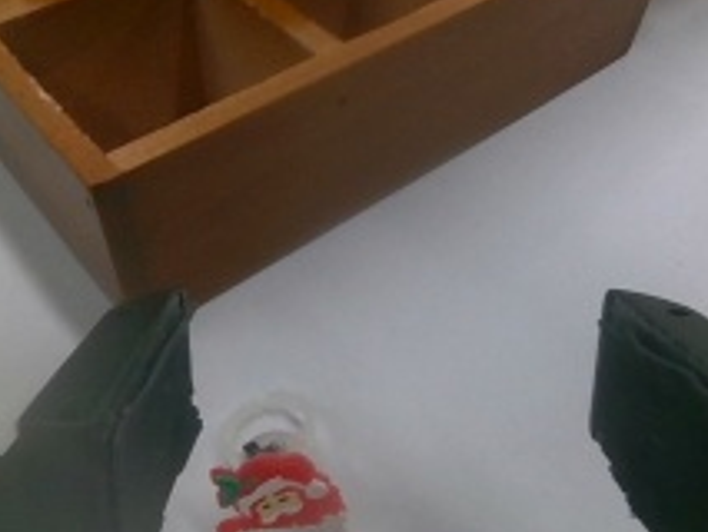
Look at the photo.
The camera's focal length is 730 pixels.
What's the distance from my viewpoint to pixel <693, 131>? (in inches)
~9.0 inches

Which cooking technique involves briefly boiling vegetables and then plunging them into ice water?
Blanching

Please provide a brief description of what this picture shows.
The picture shows a brown wooden box with open compartments on a white surface, with a small red Santa Claus trinket lying between two dark gripper fingers.

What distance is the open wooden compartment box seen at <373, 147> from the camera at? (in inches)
~7.3 inches

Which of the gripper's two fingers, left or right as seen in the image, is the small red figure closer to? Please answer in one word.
Left

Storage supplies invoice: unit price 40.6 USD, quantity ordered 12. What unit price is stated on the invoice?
The stated unit price is 40.6 USD.

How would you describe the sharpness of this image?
Somewhat blurry and soft

